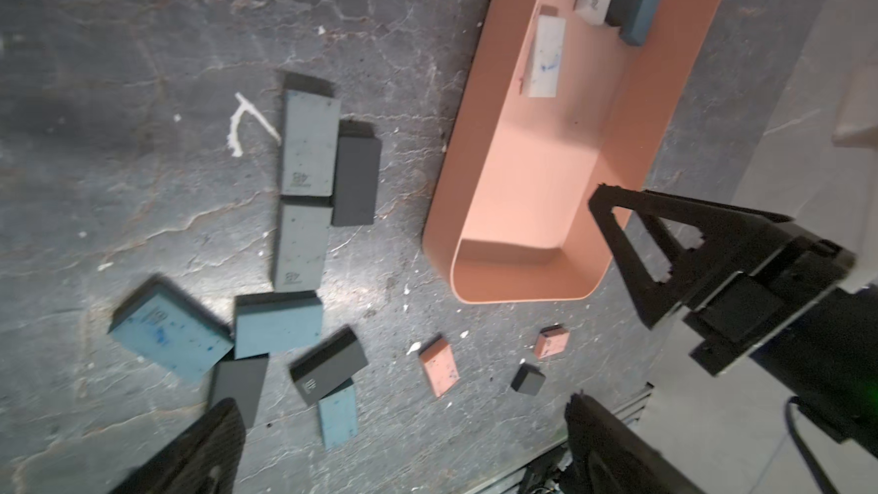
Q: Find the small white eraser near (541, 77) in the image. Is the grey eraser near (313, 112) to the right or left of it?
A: left
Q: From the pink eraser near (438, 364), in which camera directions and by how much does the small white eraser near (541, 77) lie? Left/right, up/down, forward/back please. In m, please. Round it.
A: 0.06 right, 0.19 up, 0.05 back
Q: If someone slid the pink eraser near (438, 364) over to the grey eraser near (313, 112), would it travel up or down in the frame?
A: up
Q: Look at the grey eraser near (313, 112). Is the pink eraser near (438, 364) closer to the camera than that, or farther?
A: farther
